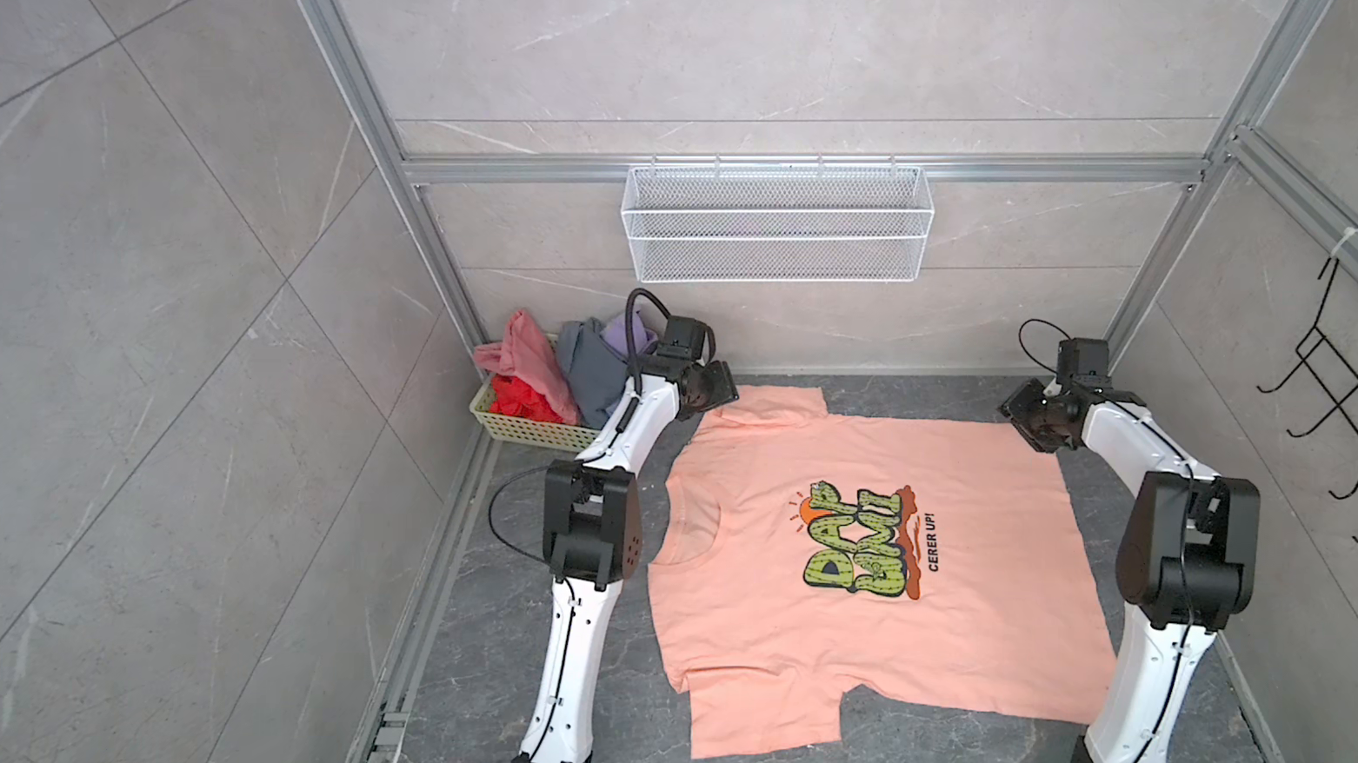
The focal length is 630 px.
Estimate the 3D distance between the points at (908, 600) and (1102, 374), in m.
0.411
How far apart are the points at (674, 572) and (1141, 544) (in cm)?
62.5
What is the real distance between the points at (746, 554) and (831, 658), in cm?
20.5
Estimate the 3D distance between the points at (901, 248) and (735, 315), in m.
0.319
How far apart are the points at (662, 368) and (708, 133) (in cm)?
35.6
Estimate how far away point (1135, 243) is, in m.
1.047
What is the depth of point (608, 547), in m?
0.670
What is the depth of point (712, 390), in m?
0.988
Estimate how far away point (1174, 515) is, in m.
0.564
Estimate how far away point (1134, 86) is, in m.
0.865
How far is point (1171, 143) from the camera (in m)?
0.924
